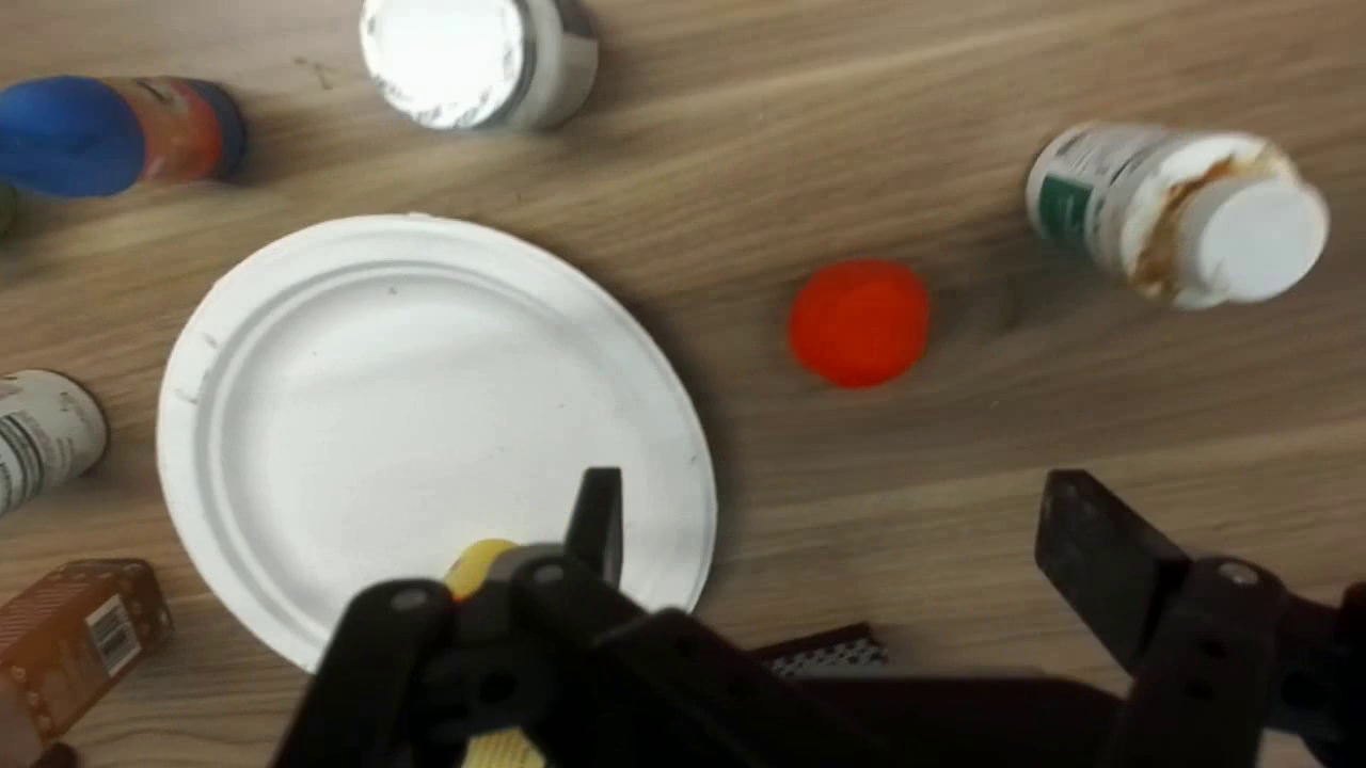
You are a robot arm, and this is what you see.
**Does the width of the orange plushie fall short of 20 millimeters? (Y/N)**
N

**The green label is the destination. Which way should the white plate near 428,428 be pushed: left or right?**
Right

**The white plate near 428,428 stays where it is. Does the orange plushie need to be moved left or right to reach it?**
Left

